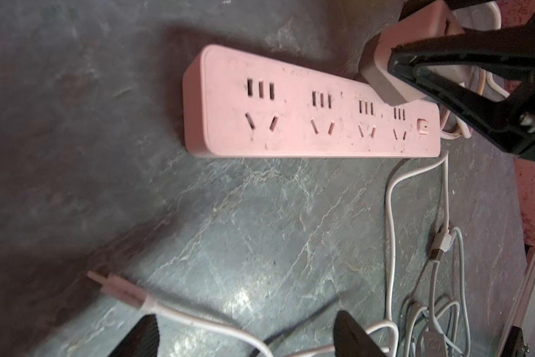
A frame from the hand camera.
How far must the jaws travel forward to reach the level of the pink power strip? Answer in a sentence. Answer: Counting only the direction the gripper points, the pink power strip is ahead of the jaw tips by 2.4 inches.
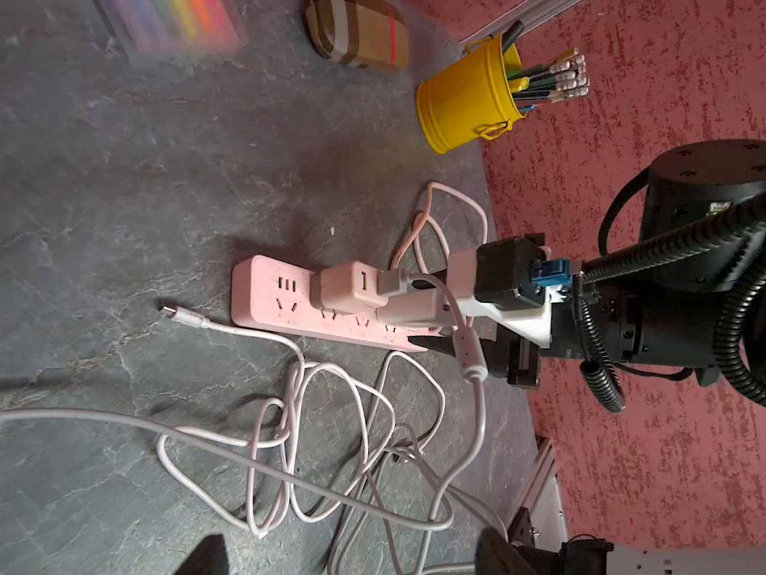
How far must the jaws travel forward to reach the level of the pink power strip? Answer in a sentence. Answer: Counting only the direction the gripper points, the pink power strip is ahead of the jaw tips by 7.2 inches.
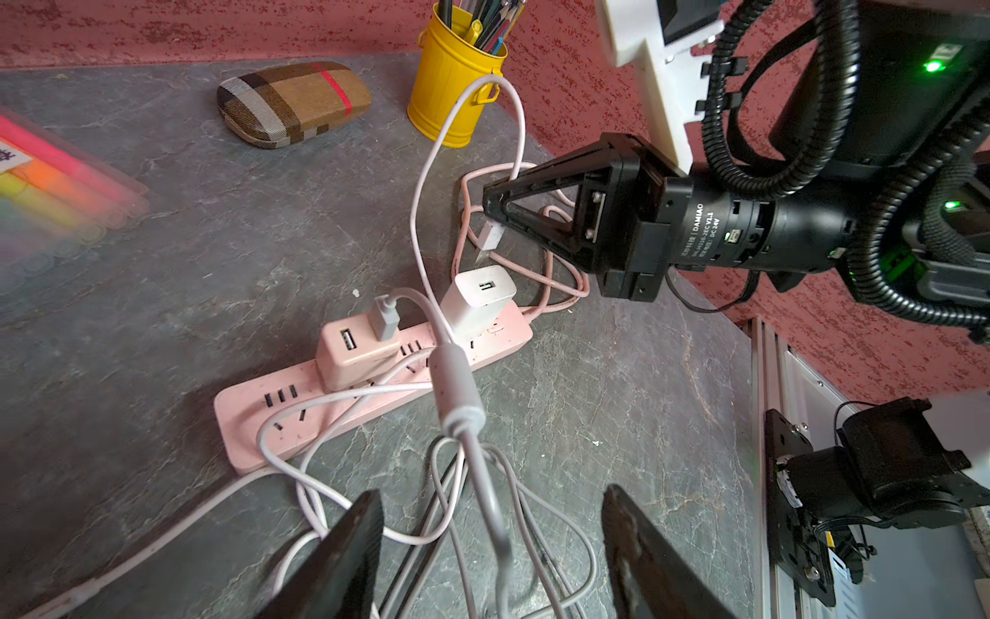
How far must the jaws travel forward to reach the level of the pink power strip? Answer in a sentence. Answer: Counting only the direction the gripper points, the pink power strip is ahead of the jaw tips by 3.5 inches.
